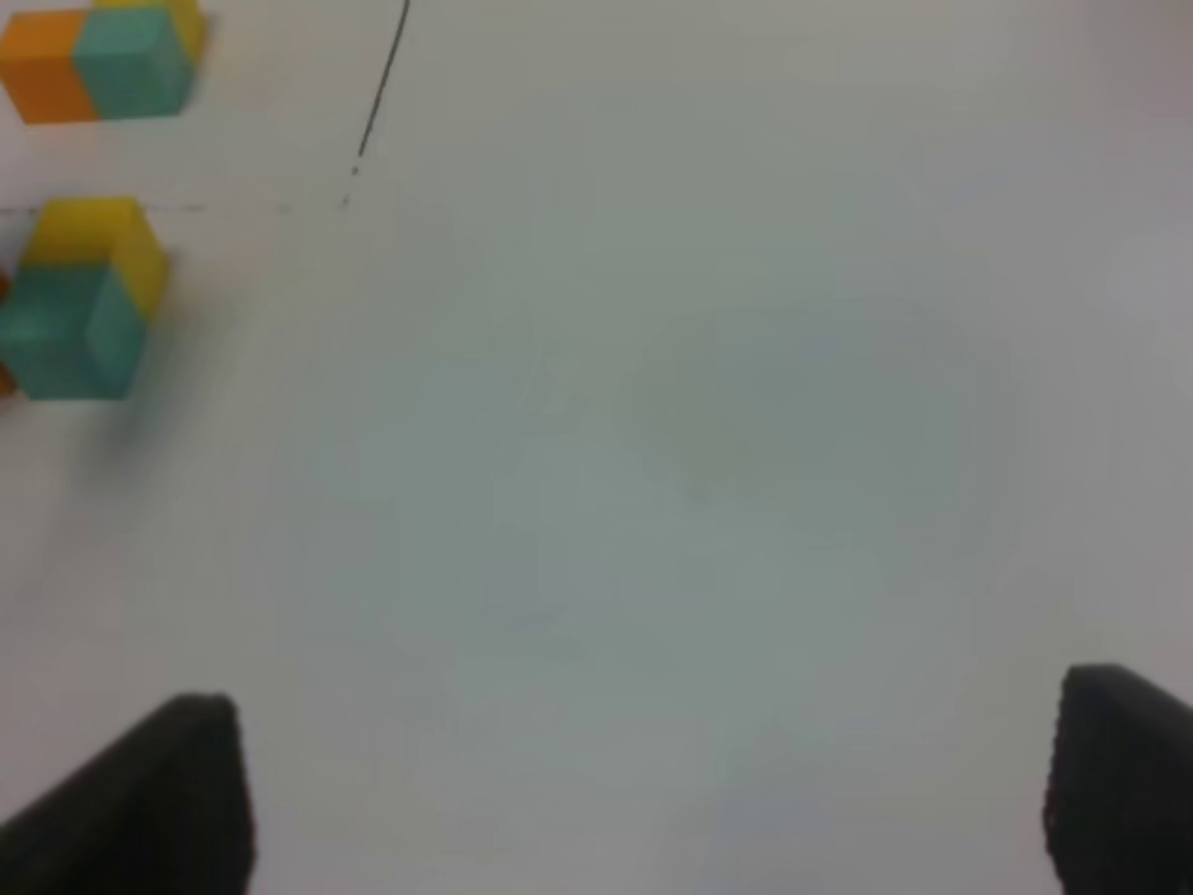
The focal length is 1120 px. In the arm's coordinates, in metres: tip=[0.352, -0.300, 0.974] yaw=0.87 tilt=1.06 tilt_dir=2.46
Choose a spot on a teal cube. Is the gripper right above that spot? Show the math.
Teal cube: pixel (71, 327)
Going straight down, the gripper lands: below the image
Offset right in the image ≈ -0.200 m
Offset up in the image ≈ 0.241 m
Image right, in the arm's axes = (cos(yaw), sin(yaw)) = (cos(0.87), sin(0.87)) = (0.645, 0.764)
Image up, in the arm's axes = (-sin(yaw), cos(yaw)) = (-0.764, 0.645)
Move = offset right · image right + offset up · image up = -0.200 · (0.645, 0.764) + 0.241 · (-0.764, 0.645) = (-0.313, 0.003) m
New position = tip + move = (0.352, -0.300) + (-0.313, 0.003) = (0.039, -0.297) m
Length of the move = √((-0.313)² + 0.003²) = 0.313 m
Lined up (within 0.02 m)? 0.313 ≥ 0.02, so no
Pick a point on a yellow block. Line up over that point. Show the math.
Yellow block: pixel (81, 232)
Going straight down, the gripper lands: below the image
Offset right in the image ≈ -0.209 m
Offset up in the image ≈ 0.292 m
Image right, in the arm's axes = (cos(yaw), sin(yaw)) = (cos(0.87), sin(0.87)) = (0.645, 0.764)
Image up, in the arm's axes = (-sin(yaw), cos(yaw)) = (-0.764, 0.645)
Move = offset right · image right + offset up · image up = -0.209 · (0.645, 0.764) + 0.292 · (-0.764, 0.645) = (-0.358, 0.029) m
New position = tip + move = (0.352, -0.300) + (-0.358, 0.029) = (-0.006, -0.271) m
Length of the move = √((-0.358)² + 0.029²) = 0.359 m
Lined up before the move (within 0.02 m)? 0.359 ≥ 0.02, so no
